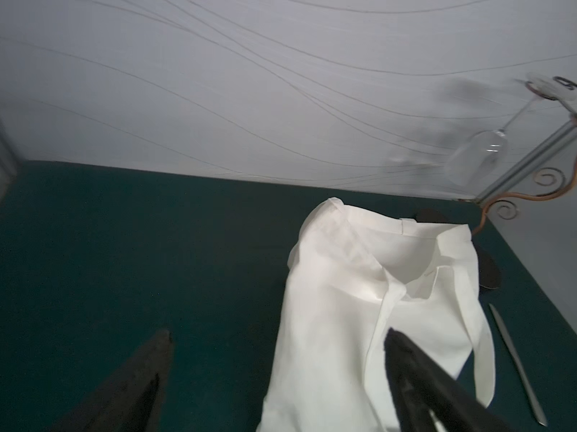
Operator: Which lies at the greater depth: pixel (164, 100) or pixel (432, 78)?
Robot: pixel (432, 78)
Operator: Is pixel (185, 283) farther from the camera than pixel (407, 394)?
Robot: Yes
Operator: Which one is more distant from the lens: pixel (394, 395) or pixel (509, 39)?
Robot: pixel (509, 39)
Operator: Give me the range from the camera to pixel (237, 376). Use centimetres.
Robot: 33.3
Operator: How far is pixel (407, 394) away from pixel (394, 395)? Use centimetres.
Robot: 0.7
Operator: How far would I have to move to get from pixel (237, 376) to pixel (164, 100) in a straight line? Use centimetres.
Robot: 39.7
